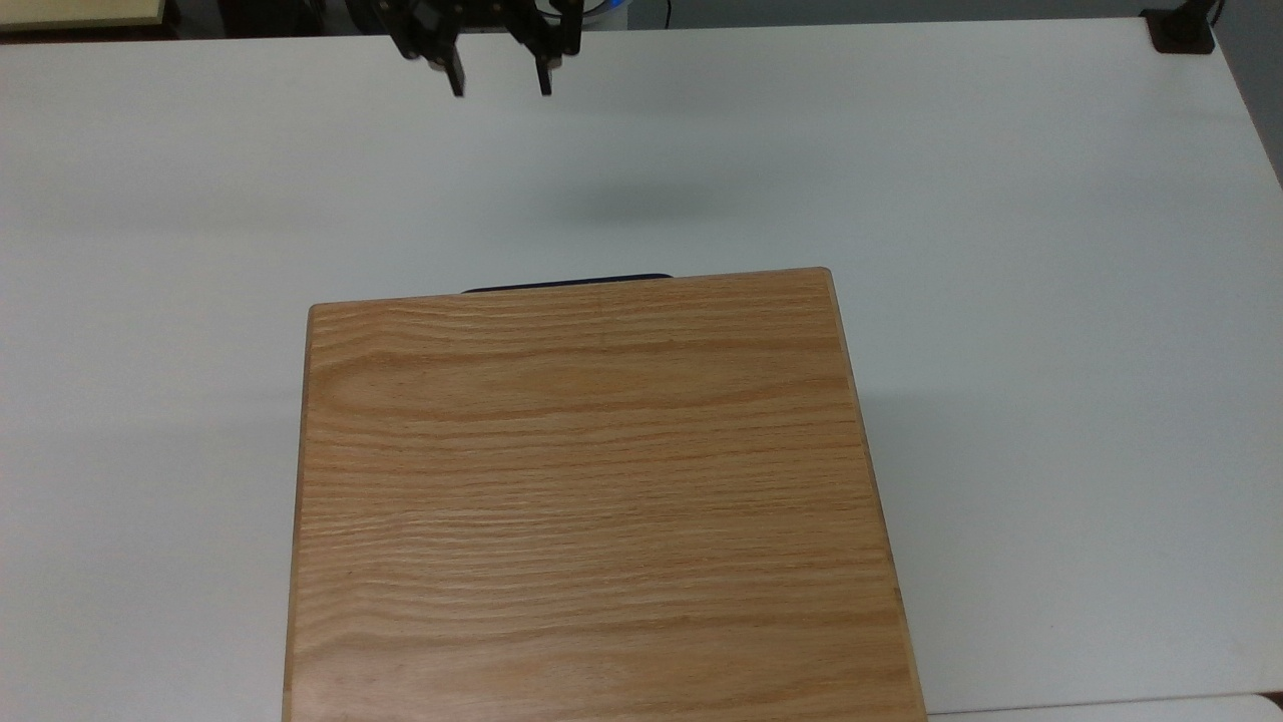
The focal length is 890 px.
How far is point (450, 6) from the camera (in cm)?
58.0
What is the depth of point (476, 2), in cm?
58.7
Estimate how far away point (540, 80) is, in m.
0.658
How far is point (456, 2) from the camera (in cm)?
58.0
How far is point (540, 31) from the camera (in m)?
0.636
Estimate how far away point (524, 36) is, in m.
0.609
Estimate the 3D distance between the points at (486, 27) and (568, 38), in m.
0.056
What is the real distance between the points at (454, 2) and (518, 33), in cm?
4.7
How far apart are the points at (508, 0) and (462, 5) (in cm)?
3.0
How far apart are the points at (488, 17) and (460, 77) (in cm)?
7.7
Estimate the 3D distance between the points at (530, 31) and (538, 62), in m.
0.035
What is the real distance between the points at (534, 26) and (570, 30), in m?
0.027
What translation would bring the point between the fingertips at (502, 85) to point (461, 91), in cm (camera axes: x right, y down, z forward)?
-3.0, 0.7, -0.8
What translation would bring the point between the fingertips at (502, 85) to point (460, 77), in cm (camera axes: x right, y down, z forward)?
-3.0, -0.2, -1.2
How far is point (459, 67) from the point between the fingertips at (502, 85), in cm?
3.4
